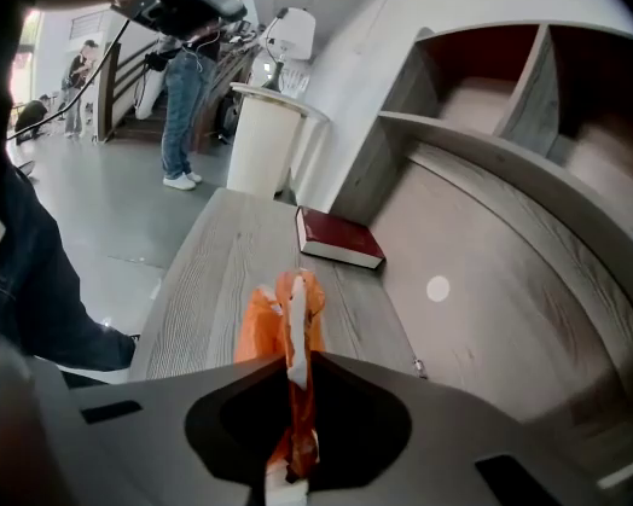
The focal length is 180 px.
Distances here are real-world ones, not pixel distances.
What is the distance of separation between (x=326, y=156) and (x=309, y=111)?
0.32 m

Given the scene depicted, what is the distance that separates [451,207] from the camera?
1.045ft

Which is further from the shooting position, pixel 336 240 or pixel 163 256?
pixel 163 256

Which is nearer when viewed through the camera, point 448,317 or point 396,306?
point 448,317

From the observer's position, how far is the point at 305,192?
1.36 m

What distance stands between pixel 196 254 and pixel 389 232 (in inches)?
17.95

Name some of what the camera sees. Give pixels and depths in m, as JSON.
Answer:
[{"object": "dark red hardcover book", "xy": [337, 237], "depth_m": 0.441}]

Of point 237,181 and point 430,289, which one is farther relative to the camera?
point 237,181

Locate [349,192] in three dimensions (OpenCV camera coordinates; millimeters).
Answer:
(94, -172, 504)

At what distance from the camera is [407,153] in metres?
0.44

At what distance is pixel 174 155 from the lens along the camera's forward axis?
0.99m

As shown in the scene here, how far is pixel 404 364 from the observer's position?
292 mm

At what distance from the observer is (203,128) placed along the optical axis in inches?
77.57

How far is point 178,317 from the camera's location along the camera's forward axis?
0.652ft

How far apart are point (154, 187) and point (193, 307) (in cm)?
141.4

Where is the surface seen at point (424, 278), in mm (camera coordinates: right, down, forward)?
(227, 51, 349)

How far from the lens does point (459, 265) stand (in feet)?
0.93

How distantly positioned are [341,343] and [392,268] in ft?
0.81
